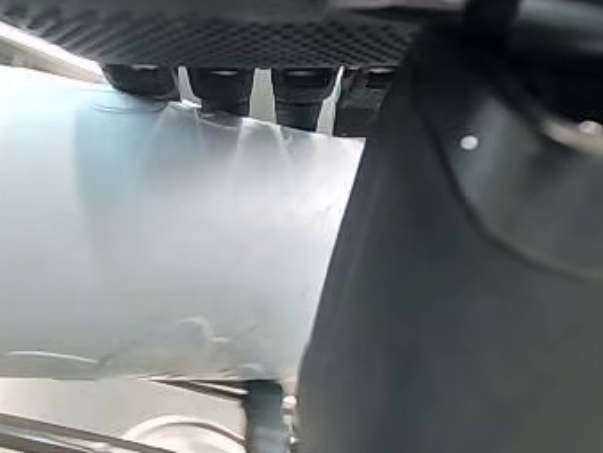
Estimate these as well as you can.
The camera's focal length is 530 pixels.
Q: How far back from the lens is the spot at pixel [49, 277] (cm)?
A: 8.4cm.
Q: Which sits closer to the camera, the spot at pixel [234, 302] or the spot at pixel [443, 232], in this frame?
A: The spot at pixel [443, 232].
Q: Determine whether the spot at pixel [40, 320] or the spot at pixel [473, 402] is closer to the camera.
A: The spot at pixel [473, 402].
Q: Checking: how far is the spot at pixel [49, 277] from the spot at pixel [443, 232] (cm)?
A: 6.4cm.
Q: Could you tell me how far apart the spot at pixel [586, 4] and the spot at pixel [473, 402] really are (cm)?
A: 3.8cm.
